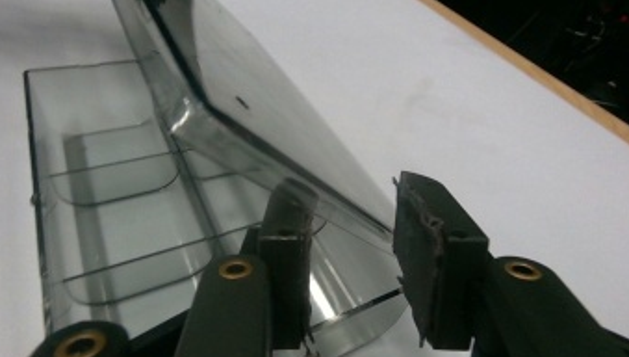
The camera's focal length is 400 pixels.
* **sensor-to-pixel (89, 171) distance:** 0.193m.
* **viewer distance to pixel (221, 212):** 0.214m.
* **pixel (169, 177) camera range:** 0.220m.
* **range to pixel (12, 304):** 0.164m.
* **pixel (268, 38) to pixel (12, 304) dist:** 0.287m.
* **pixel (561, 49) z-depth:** 1.596m.
